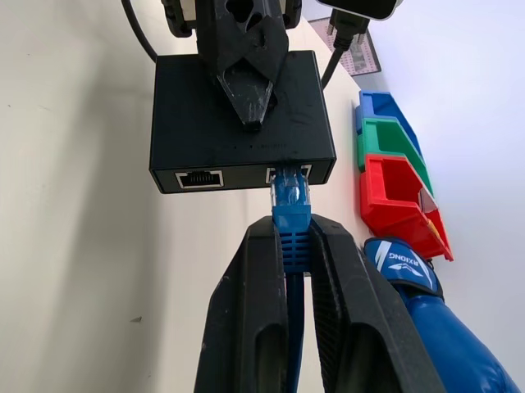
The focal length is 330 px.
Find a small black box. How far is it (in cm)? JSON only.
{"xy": [203, 151], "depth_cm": 10.7}
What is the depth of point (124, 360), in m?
0.160
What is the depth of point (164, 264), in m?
0.198
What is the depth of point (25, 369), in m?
0.131
